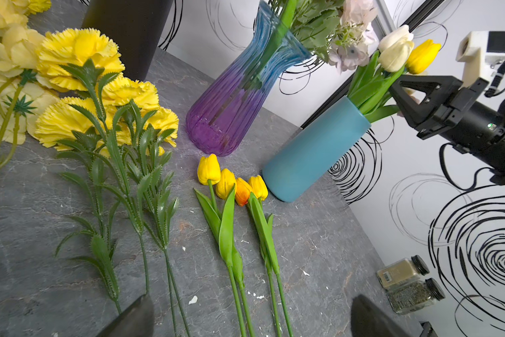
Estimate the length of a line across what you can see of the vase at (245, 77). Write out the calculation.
Physical size ≈ 21.7 cm
Endpoints: (193, 143), (286, 27)
Size in pixels = sqrt((286 - 193)^2 + (143 - 27)^2) = 149 px
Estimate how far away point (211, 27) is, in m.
0.574
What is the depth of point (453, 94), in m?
0.304
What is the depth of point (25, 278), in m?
0.167
